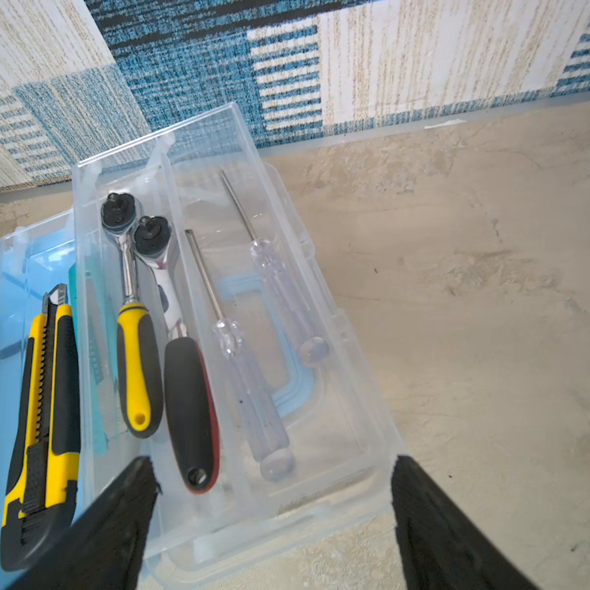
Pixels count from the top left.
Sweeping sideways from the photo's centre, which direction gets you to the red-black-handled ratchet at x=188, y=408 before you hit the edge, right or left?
Left
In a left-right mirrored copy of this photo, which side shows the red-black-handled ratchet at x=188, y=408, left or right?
Right
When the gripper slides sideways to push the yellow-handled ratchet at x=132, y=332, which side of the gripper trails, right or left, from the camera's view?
Right
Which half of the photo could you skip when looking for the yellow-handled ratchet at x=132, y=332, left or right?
Right
